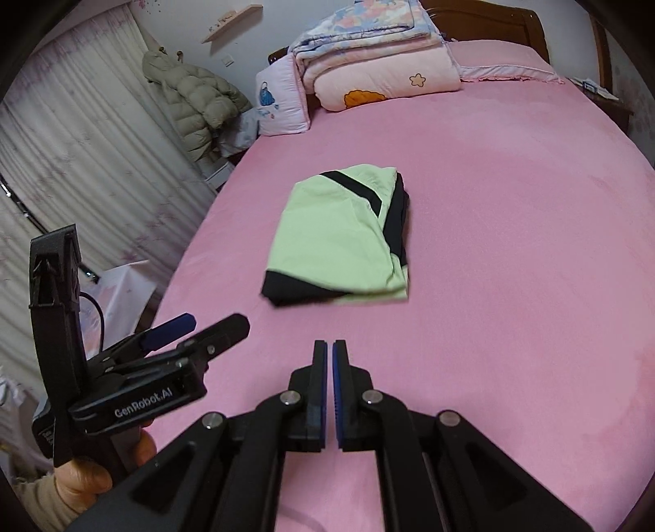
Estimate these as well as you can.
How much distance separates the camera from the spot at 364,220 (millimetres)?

Roughly 426 millimetres.

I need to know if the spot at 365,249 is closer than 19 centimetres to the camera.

Nope.

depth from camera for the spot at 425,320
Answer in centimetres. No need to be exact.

Roughly 35 centimetres.

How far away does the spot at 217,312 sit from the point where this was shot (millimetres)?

Roughly 553 millimetres.

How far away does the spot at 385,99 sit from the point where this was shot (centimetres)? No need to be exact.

Roughly 82 centimetres.

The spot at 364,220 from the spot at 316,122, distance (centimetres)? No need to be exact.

Roughly 81 centimetres.

